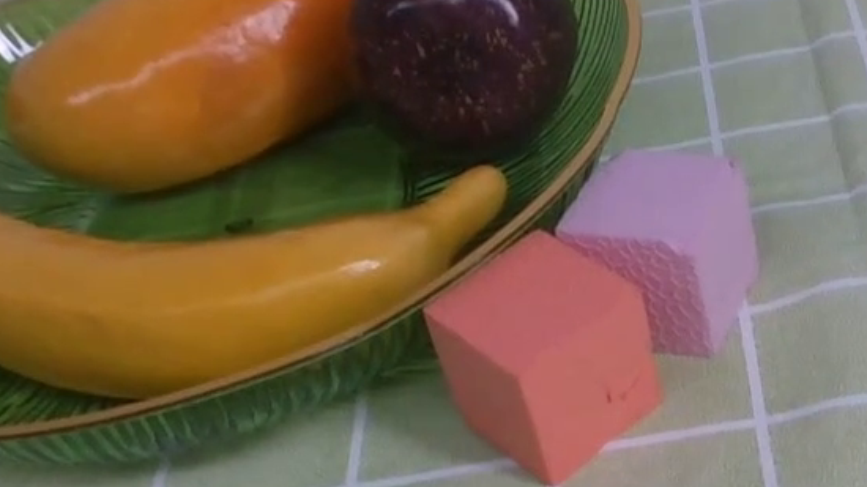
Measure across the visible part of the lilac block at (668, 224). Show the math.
True span ≈ 4.8 cm
Edges: (610, 158), (742, 308)
Apparent span = sqrt((742 - 610)^2 + (308 - 158)^2) = 200 px
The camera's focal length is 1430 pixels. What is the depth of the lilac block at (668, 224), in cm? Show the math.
Distance from the camera = focal length * true span / apparent span = 1430 * 4.8 / 200 = 34.3 cm
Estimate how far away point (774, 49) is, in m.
0.434
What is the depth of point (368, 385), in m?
0.354
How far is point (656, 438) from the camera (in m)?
0.321
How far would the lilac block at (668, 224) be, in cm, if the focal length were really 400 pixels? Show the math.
Distance from the camera = focal length * true span / apparent span = 400 * 4.8 / 200 = 9.6 cm
